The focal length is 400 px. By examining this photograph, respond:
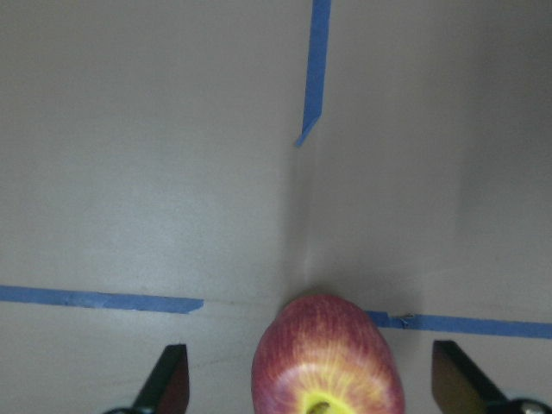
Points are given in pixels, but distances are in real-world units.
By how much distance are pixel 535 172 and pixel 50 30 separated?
258 mm

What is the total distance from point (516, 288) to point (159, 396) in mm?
195

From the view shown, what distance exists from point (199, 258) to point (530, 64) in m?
0.20

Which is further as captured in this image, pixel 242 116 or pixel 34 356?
pixel 34 356

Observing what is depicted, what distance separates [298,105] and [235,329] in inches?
4.96

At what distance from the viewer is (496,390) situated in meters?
0.11

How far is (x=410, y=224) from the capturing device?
0.700 feet

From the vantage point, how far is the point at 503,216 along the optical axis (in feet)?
0.69

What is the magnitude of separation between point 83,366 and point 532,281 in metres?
0.26

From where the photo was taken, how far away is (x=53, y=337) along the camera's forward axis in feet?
0.74

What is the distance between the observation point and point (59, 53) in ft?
0.66

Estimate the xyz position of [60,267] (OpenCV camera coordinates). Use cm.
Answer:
(-11.9, 3.3, 21.9)

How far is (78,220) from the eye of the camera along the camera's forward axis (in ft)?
0.70

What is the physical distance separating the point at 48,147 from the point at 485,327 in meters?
0.25

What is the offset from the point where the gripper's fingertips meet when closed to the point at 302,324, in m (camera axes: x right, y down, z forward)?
(-0.001, -0.005, 0.019)

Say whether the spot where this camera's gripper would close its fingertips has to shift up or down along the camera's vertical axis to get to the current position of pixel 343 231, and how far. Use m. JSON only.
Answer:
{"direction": "up", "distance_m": 0.045}

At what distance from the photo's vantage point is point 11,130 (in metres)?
0.21

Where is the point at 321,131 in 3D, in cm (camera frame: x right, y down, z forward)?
(2.2, -3.9, 20.6)

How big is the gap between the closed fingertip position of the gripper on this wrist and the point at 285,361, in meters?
0.01

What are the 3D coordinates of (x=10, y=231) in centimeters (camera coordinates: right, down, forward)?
(-14.5, 1.3, 21.6)

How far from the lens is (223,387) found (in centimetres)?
23.0

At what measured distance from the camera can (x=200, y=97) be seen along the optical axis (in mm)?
204

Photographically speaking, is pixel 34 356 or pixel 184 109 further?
pixel 34 356

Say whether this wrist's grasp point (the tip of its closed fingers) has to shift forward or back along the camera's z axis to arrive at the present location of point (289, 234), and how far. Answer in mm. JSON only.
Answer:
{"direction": "forward", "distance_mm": 55}
